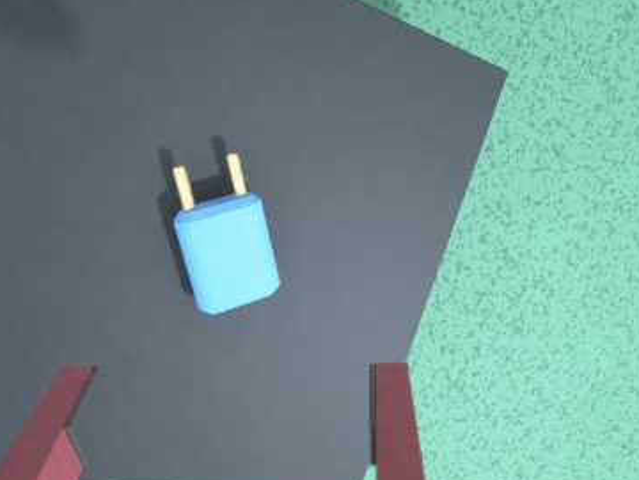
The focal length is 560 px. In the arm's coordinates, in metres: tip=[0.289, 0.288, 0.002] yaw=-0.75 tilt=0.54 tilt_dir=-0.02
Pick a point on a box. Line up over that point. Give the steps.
Box: at (80, 201)
Going straight down, the gripper lands at: (189, 257)
Error right in the image: about -0.032 m
Error up in the image: about 0.022 m
Image right, in the arm's axes = (cos(yaw), sin(yaw)) = (cos(-0.75), sin(-0.75)) = (0.732, -0.682)
Image up, in the arm's axes = (-sin(yaw), cos(yaw)) = (0.682, 0.732)
Move = error right * image right + error up * image up = -0.032 * (0.732, -0.682) + 0.022 * (0.682, 0.732) = (-0.008, 0.038) m
Goal = tip + move = (0.289, 0.288) + (-0.008, 0.038) = (0.281, 0.326) m
Length of the move = sqrt((-0.008)^2 + 0.038^2) = 0.039 m
Lined up before moving (within 0.02 m)? 0.039 >= 0.02, so no
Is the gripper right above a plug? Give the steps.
Plug: at (226, 244)
Going straight down, the gripper lands at: (189, 257)
Error right in the image: about 0.013 m
Error up in the image: about 0.004 m
Image right, in the arm's axes = (cos(yaw), sin(yaw)) = (cos(-0.75), sin(-0.75)) = (0.732, -0.682)
Image up, in the arm's axes = (-sin(yaw), cos(yaw)) = (0.682, 0.732)
Move = error right * image right + error up * image up = 0.013 * (0.732, -0.682) + 0.004 * (0.682, 0.732) = (0.012, -0.006) m
Goal = tip + move = (0.289, 0.288) + (0.012, -0.006) = (0.301, 0.282) m
Length of the move = sqrt(0.012^2 + (-0.006)^2) = 0.013 m
Lined up (within 0.02 m)? 0.013 < 0.02, so yes
